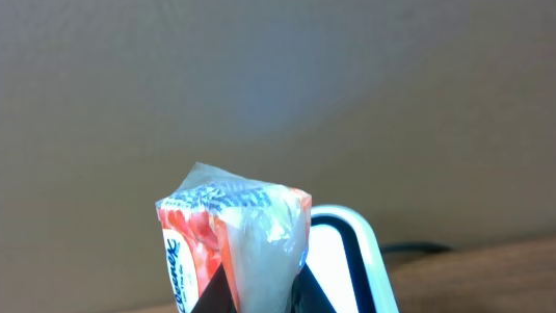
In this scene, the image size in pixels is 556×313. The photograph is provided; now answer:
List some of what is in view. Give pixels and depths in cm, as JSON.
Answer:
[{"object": "white scanner", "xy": [348, 267], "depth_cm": 14.5}]

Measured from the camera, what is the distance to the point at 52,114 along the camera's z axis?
22.1 cm

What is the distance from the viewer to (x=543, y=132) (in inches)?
7.89

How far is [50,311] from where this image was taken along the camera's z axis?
0.303 meters

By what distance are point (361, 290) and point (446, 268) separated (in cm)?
12.1

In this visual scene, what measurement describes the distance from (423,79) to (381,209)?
91mm

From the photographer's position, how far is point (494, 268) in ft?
0.709

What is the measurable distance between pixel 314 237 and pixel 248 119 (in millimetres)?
89

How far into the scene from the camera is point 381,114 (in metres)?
0.206

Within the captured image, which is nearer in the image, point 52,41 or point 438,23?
point 438,23

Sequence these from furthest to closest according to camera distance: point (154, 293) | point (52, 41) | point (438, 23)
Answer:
1. point (154, 293)
2. point (52, 41)
3. point (438, 23)

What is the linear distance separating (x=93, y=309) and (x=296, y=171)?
0.230 m

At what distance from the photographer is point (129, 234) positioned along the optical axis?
10.19 inches

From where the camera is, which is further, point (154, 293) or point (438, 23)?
point (154, 293)

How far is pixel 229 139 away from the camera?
0.723 ft

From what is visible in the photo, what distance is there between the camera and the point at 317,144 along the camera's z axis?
0.218m

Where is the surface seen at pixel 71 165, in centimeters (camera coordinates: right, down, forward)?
(-14.9, 0.7, 23.7)

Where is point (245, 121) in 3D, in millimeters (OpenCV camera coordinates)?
(-21, -23, 214)
